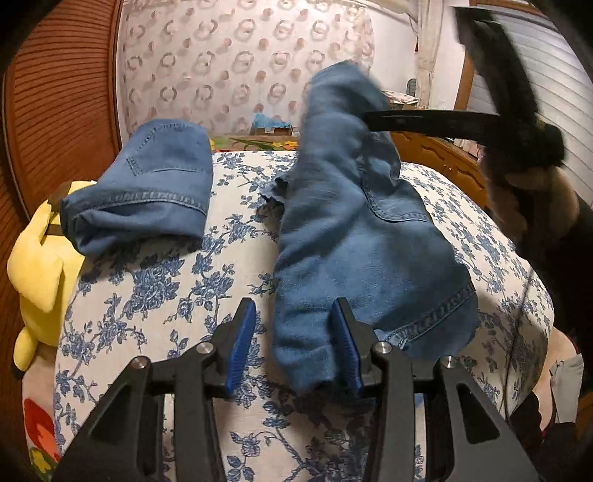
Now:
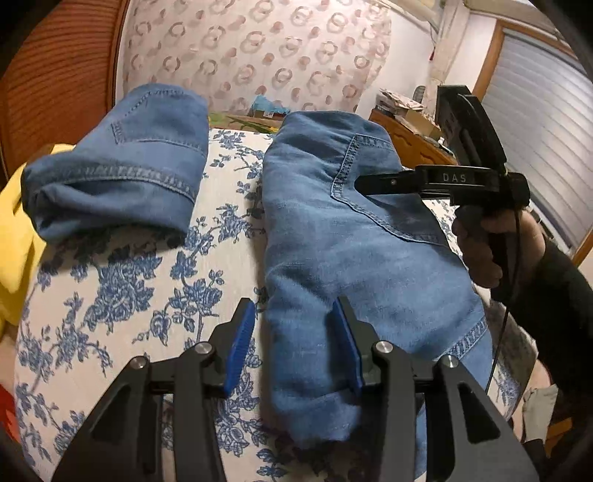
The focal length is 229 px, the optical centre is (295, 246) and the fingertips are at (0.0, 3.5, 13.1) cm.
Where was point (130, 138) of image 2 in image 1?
[145, 170]
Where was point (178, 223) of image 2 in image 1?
[194, 231]
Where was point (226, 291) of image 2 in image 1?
[237, 279]
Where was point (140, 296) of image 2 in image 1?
[168, 289]
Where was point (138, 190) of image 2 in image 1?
[160, 209]
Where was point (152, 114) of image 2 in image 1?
[160, 147]
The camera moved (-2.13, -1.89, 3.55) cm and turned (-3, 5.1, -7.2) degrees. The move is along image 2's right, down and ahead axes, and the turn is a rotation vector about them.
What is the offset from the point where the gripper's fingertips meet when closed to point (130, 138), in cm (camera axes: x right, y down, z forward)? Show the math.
Match in image 1: (145, 170)
Lens distortion: too large to triangulate
Estimated depth ~ 16.6 cm
Right of the camera ~ -16.6 cm
Down from the camera ~ -10.8 cm
From the fingertips = (right, down, depth) - fingertips = (-16.6, -10.8, 16.6) - (0.0, 3.5, 13.1) = (-16.6, -14.3, 3.5) cm
Between the fingers? no
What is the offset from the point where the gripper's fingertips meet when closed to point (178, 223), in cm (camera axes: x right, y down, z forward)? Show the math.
Match in image 1: (194, 231)
Lens distortion: noticeable, but triangulation still works here
Corrected for the turn = (194, 231) rotated by (3, -5.1, 7.2) degrees = (172, 203)
Parallax in y = 203 - 223 = -20 px
Pixels from centre = 203 - 246 = -43 px
Depth = (focal length * move down - pixels from centre * move ahead) / parallax = (229 * (-1.89) - (-43) * 3.55) / (-20) = (-432.81 - (-152.65)) / (-20) = -280.16 / (-20) = 14.0 cm
Right of the camera ~ -7.9 cm
Down from the camera ~ -1.6 cm
From the fingertips = (right, down, depth) - fingertips = (-7.9, -1.6, 14.0) - (0.0, 3.5, 13.1) = (-7.9, -5.1, 0.9) cm
Between the fingers? no
